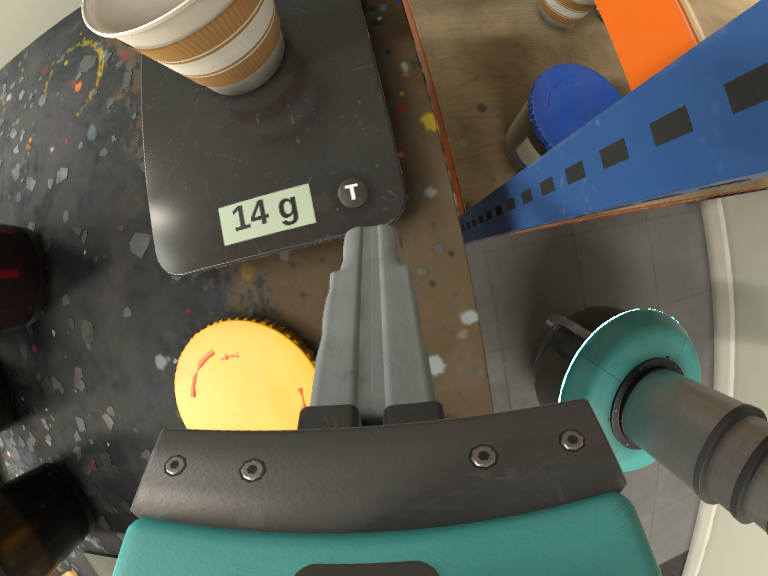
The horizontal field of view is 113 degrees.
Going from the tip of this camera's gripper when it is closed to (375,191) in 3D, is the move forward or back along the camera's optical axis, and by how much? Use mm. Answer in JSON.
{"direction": "forward", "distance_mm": 53}

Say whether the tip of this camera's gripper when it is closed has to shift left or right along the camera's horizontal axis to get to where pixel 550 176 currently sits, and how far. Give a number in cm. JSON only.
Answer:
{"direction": "right", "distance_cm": 9.7}

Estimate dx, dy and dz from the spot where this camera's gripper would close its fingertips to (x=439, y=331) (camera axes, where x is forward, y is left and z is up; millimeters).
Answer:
(76, -40, -47)

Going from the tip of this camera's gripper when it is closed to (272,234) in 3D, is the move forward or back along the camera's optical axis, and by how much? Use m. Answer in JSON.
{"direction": "forward", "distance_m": 0.058}

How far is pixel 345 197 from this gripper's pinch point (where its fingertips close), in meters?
0.06

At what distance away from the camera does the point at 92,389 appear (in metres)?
0.26

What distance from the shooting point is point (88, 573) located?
11.08 inches

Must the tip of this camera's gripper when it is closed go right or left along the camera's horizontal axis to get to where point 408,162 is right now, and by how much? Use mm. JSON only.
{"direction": "right", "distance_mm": 20}

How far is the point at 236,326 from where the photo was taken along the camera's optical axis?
0.23 metres

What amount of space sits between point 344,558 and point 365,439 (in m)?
0.02

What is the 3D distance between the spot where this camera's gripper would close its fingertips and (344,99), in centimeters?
10.9

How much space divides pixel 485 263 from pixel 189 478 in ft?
3.30

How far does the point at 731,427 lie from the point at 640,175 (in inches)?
20.10

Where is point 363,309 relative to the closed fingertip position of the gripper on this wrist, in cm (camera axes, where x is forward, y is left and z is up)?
(-5.6, 0.1, -2.5)

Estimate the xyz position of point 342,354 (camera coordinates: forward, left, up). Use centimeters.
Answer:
(9.4, 1.0, -1.6)

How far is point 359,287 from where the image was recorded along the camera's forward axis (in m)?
0.12

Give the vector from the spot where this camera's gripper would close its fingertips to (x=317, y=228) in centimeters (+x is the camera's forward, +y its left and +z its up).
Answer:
(5.6, 3.4, 1.6)

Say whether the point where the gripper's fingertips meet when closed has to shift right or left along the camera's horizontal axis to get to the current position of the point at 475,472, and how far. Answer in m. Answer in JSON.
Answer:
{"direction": "right", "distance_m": 0.019}

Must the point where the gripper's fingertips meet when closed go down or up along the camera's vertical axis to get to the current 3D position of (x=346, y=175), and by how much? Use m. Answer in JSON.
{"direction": "up", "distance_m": 0.047}

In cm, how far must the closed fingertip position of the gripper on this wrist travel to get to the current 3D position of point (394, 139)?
10.2
